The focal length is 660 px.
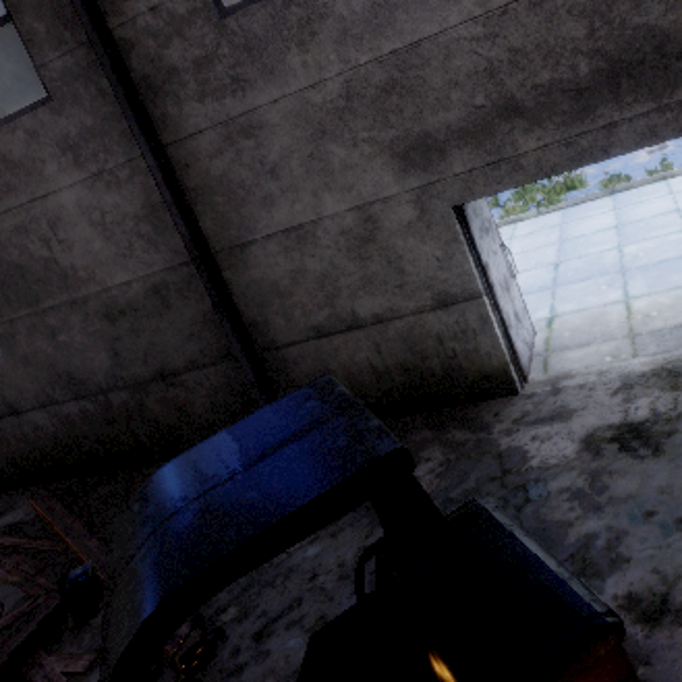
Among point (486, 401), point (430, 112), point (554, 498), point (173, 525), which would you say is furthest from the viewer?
point (486, 401)

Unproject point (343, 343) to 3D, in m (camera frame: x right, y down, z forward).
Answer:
(0.05, -0.03, 7.75)

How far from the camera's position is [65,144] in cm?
778

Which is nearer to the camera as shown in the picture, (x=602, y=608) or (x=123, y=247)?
(x=602, y=608)

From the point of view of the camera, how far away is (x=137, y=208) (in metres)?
7.85

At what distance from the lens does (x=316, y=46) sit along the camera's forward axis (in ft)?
20.4

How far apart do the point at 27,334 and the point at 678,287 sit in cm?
857

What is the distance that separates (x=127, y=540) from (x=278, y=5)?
5154mm

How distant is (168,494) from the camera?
3077 mm

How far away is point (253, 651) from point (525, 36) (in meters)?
5.56

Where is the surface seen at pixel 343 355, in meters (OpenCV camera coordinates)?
(0.05, 0.11, 7.83)

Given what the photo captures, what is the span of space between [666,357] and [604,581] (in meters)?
2.86

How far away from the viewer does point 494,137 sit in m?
6.05

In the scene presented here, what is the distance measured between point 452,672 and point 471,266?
14.1 feet

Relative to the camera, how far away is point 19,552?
8857 millimetres

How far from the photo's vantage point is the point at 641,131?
5579 millimetres

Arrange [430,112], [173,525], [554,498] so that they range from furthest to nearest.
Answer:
[430,112]
[554,498]
[173,525]

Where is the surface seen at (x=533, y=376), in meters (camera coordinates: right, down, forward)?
(2.24, 0.36, 7.70)

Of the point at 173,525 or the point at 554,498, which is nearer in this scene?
the point at 173,525

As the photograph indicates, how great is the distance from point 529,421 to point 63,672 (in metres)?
4.64

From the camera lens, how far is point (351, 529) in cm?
650

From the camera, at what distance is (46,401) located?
32.4 feet
